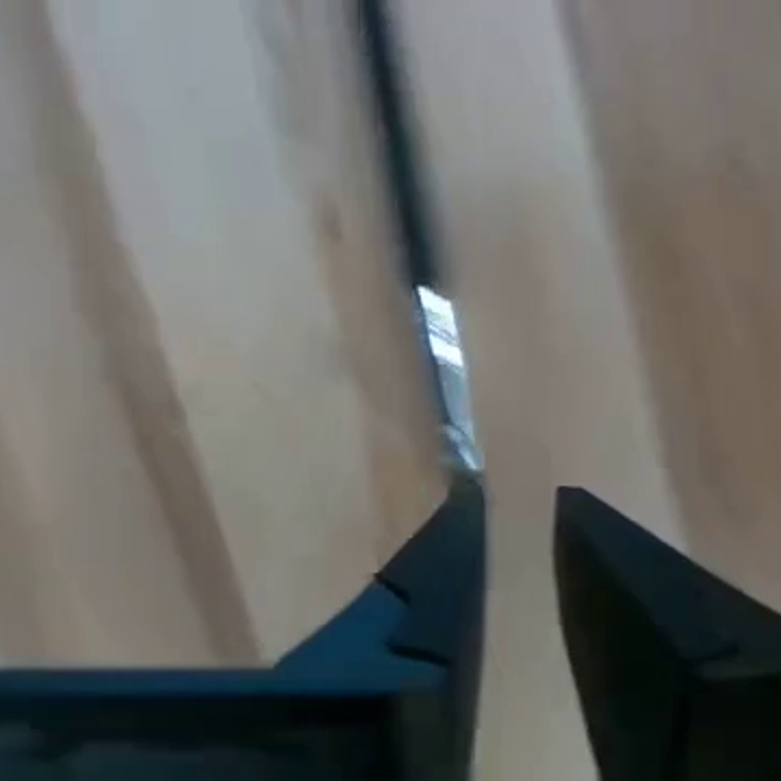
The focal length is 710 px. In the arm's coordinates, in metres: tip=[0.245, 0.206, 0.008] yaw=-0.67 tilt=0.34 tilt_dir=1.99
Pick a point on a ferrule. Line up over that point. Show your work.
Ferrule: at (463, 452)
Where the gripper would land: (546, 479)
Error right in the picture ~ -0.016 m
Error up in the picture ~ 0.004 m
Picture right, in the arm's axes = (cos(yaw), sin(yaw)) = (cos(-0.67), sin(-0.67)) = (0.784, -0.621)
Picture up, in the arm's axes = (-sin(yaw), cos(yaw)) = (0.621, 0.784)
Move = error right * picture right + error up * picture up = -0.016 * (0.784, -0.621) + 0.004 * (0.621, 0.784) = (-0.010, 0.013) m
New position = tip + move = (0.245, 0.206) + (-0.010, 0.013) = (0.235, 0.219) m
Length of the move = sqrt((-0.010)**2 + 0.013**2) = 0.016 m
Lined up already (within 0.02 m)? 0.016 < 0.02, so yes
